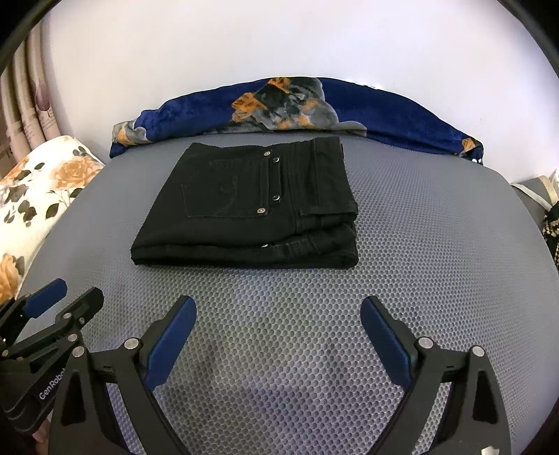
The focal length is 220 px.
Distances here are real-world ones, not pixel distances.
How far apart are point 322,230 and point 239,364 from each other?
14.6cm

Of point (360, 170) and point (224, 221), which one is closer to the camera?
point (224, 221)

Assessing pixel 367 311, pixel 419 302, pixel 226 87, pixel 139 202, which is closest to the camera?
pixel 367 311

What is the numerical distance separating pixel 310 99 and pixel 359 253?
0.33 m

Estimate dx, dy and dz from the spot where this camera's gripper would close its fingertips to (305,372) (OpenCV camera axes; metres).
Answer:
(0.022, 0.075, 0.023)

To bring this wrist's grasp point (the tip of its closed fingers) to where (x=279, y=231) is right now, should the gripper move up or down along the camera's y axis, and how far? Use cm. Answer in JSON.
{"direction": "up", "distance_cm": 4.2}

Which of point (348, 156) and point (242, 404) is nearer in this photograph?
point (242, 404)

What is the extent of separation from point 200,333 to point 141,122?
55.3 centimetres

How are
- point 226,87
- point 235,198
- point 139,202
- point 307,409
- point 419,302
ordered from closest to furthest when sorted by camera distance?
point 307,409, point 419,302, point 235,198, point 139,202, point 226,87

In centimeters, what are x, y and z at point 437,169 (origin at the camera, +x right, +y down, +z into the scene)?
(32.1, -13.5, 33.4)

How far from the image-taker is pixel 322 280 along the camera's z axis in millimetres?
209

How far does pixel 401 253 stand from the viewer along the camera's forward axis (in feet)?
0.73

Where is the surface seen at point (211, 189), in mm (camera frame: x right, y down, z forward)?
(-82, -59, 255)

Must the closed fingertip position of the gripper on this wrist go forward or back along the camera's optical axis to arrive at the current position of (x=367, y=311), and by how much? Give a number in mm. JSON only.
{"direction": "back", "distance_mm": 27}

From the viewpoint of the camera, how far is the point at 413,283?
196 mm

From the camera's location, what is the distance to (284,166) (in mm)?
259

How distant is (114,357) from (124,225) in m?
0.30

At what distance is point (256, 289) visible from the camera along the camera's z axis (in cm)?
20.6

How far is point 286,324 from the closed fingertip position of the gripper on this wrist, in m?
0.07

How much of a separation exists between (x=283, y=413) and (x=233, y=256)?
0.16m

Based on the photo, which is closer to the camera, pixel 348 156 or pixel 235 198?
pixel 235 198

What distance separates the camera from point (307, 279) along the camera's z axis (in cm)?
21.1

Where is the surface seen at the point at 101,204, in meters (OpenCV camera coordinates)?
(-0.367, -0.067, 0.332)

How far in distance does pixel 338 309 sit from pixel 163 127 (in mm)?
533

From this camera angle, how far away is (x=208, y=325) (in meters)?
0.18

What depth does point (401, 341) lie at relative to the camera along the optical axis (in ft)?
0.22

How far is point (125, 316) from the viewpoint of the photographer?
18.7 centimetres
